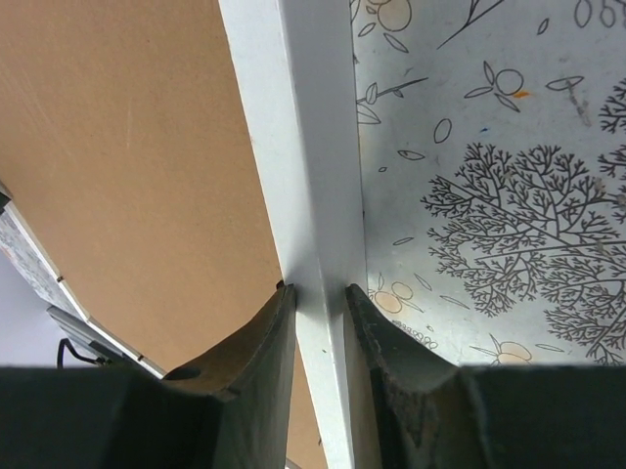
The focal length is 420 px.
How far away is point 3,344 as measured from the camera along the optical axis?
77.4cm

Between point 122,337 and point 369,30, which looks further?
point 122,337

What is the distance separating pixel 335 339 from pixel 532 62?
0.354ft

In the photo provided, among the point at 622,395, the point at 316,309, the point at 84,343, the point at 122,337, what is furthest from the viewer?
the point at 84,343

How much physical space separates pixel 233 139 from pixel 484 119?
8.3cm

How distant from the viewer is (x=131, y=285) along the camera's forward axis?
0.941ft

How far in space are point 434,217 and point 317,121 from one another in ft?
0.148

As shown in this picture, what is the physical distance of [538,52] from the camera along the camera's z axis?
8.4 cm

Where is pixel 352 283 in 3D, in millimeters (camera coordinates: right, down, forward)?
(13, 16, 139)

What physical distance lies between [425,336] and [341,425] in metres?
0.066

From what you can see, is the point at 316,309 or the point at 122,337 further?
the point at 122,337

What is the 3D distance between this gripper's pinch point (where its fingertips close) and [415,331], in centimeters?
4.3

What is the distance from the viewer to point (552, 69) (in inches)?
3.31

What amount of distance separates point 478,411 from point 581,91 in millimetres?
79

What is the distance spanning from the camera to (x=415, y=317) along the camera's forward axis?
0.156 metres

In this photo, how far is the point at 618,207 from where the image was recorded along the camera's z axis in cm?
9.1

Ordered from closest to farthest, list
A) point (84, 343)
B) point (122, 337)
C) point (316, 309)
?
point (316, 309) → point (122, 337) → point (84, 343)

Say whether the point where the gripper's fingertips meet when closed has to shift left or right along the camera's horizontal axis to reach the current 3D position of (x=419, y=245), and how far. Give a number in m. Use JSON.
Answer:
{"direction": "right", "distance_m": 0.031}

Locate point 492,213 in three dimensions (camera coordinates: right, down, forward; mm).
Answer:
(48, -6, 111)

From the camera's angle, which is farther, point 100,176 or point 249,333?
point 100,176

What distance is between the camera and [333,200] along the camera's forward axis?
123 mm

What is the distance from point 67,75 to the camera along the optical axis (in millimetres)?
180

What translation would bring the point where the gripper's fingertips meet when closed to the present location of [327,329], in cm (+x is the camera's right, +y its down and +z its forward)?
(0.3, 1.4, 0.0)

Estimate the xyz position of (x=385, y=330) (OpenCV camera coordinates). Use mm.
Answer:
(17, 22, 96)

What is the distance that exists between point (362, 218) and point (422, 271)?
0.087 feet

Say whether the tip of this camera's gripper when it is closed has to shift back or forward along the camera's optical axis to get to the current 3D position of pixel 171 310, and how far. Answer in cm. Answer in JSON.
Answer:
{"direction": "forward", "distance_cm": 11.6}

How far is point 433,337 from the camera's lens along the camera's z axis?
0.513ft
